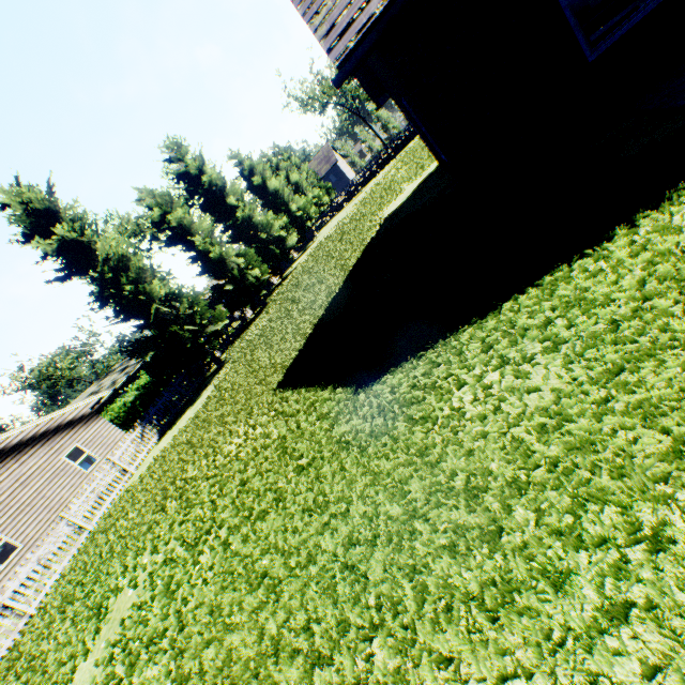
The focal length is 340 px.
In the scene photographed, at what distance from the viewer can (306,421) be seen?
551 cm

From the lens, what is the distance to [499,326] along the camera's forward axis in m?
3.70

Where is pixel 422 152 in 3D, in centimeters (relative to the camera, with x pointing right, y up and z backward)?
(492, 1173, -2114)

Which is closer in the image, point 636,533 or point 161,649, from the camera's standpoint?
point 636,533

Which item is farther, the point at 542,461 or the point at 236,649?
the point at 236,649

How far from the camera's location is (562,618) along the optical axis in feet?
5.80

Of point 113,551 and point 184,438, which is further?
point 184,438

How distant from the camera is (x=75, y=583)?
880 cm

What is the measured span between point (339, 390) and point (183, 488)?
4851 millimetres

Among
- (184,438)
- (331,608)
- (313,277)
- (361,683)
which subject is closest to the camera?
(361,683)

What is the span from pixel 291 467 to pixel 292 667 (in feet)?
7.53

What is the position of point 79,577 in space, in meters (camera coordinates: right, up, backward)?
(-6.97, -6.23, -9.09)

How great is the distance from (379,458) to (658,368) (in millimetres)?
2381

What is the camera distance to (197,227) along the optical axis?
2294cm

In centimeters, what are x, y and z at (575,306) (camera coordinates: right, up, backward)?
(212, 33, -311)

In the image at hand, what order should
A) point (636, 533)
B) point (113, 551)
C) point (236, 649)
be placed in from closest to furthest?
point (636, 533), point (236, 649), point (113, 551)

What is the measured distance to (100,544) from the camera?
9742 mm

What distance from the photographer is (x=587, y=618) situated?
5.70 ft

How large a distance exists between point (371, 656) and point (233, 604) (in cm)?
202

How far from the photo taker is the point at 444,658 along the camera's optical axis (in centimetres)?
199

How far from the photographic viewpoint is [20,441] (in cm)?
1792

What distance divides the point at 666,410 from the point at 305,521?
330cm

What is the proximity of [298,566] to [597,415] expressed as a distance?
9.70ft
